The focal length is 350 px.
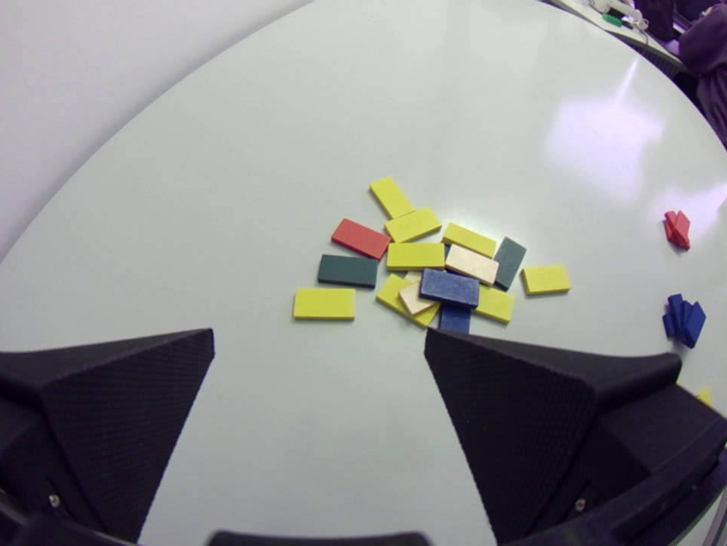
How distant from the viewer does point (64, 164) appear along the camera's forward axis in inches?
13.30

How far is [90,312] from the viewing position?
0.254m

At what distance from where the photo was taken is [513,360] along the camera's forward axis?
0.069 meters

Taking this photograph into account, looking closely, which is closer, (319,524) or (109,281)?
(319,524)

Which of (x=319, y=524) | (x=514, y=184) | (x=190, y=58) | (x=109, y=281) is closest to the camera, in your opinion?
(x=319, y=524)

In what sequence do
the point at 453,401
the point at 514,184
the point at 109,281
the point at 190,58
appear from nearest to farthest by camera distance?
the point at 453,401
the point at 109,281
the point at 514,184
the point at 190,58

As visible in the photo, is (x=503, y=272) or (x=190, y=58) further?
(x=190, y=58)

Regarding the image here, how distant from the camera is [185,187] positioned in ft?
1.034

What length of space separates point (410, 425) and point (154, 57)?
59.2 centimetres

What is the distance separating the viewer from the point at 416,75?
1.321 ft

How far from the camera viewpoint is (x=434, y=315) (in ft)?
0.872

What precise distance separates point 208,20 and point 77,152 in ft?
1.039

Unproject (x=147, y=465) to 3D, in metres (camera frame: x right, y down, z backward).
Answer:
(-0.048, 0.047, -0.059)

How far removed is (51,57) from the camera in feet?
0.793

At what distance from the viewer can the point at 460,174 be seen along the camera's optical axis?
13.01 inches

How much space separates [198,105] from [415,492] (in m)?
0.476

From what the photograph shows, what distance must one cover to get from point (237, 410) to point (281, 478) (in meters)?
0.062

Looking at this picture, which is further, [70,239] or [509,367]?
[70,239]

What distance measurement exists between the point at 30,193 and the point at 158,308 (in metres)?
0.320

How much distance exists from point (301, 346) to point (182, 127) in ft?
1.011

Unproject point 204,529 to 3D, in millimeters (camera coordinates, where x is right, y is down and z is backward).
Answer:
(-99, 180, -168)

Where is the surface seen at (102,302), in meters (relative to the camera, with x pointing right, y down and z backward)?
(-0.246, 0.033, -0.259)

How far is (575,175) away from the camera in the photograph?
1.119 ft
